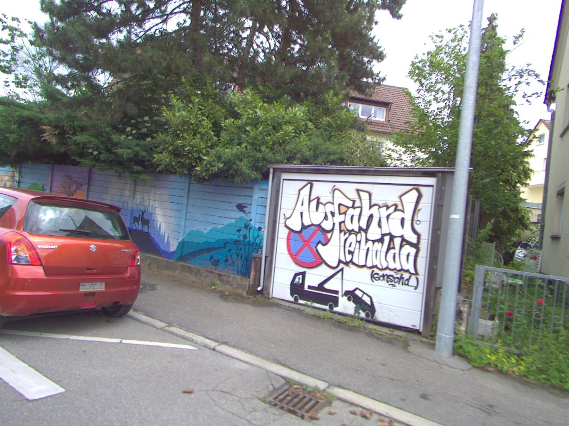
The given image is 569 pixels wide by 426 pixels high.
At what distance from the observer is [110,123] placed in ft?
23.8

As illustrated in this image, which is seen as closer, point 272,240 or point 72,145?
point 272,240

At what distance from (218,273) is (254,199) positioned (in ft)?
5.23

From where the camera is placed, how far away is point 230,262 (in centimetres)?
687

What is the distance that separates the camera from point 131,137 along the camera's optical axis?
7.89 m

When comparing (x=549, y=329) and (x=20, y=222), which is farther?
(x=549, y=329)

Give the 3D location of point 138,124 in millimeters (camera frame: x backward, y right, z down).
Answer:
(-8021, -3278, -1924)

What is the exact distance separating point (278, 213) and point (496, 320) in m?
4.37

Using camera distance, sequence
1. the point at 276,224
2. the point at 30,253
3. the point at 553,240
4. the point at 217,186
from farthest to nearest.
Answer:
the point at 553,240, the point at 217,186, the point at 276,224, the point at 30,253

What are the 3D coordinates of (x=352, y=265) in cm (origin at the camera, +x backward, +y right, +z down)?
(-573, 113, 83)

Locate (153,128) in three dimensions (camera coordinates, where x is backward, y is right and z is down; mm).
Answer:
(-8010, -2935, -1827)

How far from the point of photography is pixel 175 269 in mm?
7465

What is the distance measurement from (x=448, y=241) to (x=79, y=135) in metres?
7.21

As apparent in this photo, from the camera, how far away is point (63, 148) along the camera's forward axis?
25.2 feet

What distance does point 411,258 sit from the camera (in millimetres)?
5315

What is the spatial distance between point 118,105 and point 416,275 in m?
6.29

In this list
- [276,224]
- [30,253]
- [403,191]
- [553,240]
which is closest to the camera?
[30,253]

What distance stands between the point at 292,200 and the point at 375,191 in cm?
150

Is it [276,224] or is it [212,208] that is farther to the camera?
[212,208]

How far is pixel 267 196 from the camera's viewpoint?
6552mm

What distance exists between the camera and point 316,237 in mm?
6101

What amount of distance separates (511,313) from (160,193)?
23.5ft

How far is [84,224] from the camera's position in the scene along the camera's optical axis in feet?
16.7
